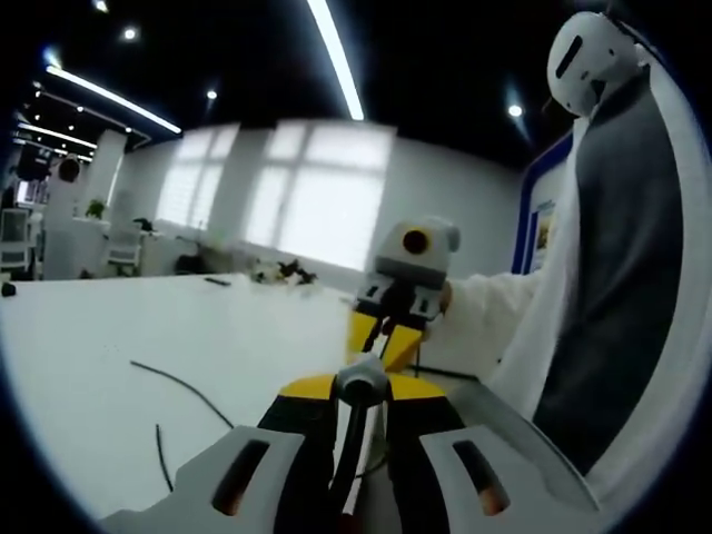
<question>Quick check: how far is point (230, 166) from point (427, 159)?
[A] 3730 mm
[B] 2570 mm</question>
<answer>[B]</answer>
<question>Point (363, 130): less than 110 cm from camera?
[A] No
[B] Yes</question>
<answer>[A]</answer>
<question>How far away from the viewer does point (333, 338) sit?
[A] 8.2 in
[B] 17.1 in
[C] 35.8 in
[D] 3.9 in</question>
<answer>[C]</answer>
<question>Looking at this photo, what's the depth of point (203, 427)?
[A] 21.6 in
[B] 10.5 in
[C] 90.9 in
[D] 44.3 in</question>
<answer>[B]</answer>
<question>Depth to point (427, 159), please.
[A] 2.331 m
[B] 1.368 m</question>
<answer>[A]</answer>
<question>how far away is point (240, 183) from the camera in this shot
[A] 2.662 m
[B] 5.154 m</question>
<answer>[A]</answer>
